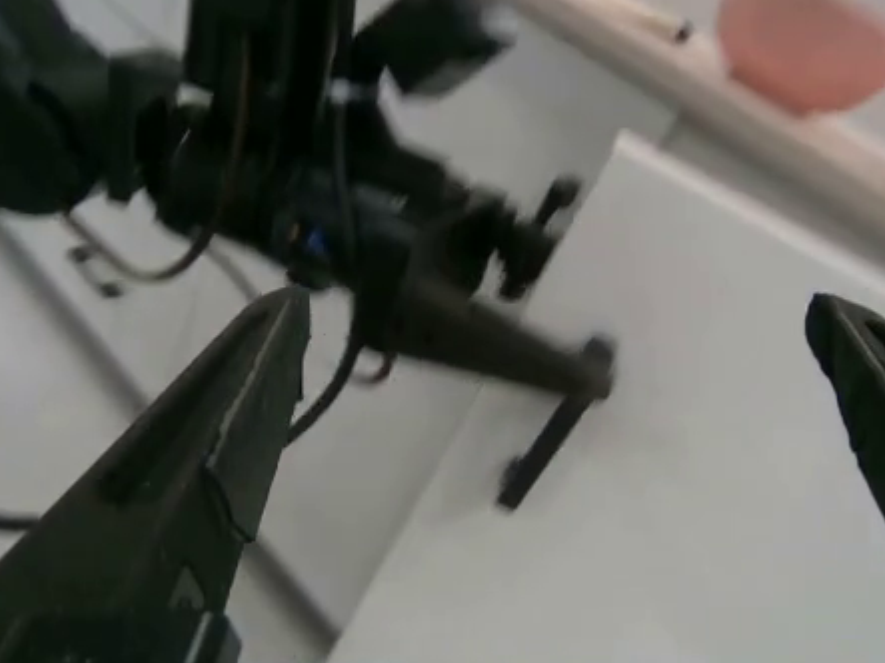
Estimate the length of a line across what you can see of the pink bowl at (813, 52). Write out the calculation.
Real size: about 12.2 cm
Edge pixels: (724, 2), (880, 89)
Apparent size = sqrt((880 - 724)^2 + (89 - 2)^2) = 179 px
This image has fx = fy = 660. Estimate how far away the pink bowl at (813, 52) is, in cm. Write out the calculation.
Distance = focal length * real size / apparent size = 660 * 12.2 / 179 = 45.0 cm
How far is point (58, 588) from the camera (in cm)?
6.4
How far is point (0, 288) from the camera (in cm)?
100.3
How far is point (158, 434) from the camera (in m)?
0.083
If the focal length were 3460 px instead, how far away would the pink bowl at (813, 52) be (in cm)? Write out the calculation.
Distance = focal length * real size / apparent size = 3460 * 12.2 / 179 = 235.8 cm
